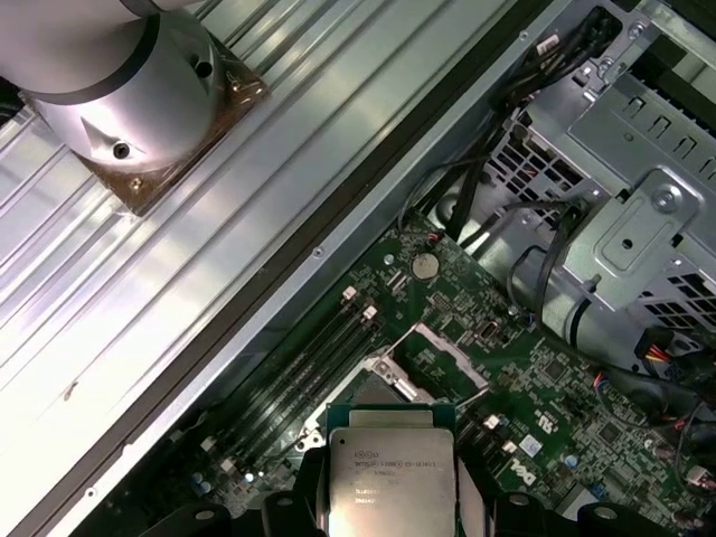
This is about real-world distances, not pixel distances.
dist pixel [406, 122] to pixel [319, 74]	21.8 centimeters
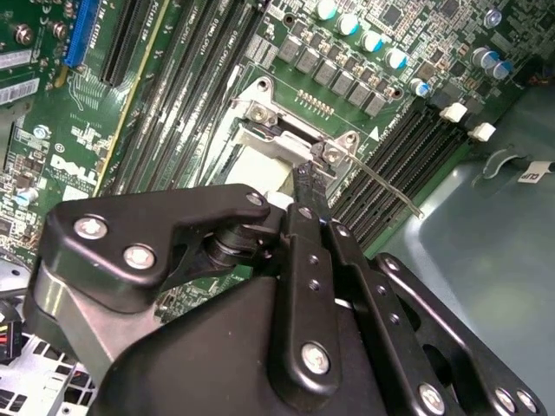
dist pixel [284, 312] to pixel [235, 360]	1.4 centimeters
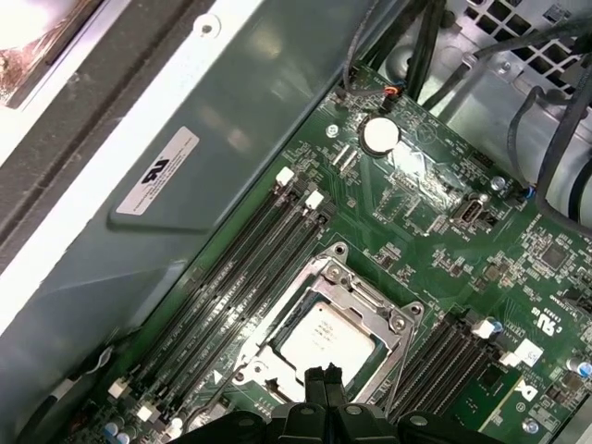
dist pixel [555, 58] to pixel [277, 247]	18.9 centimeters
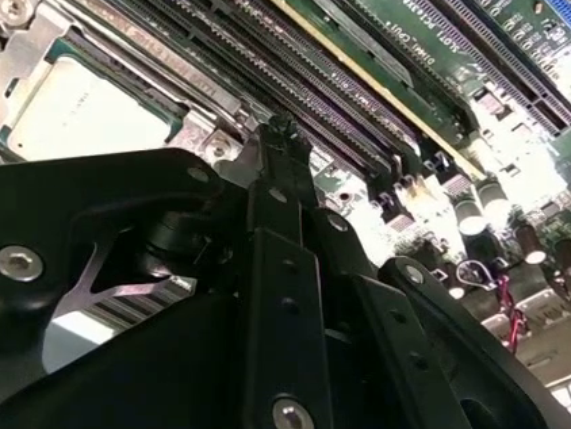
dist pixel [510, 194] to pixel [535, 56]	4.8 centimeters
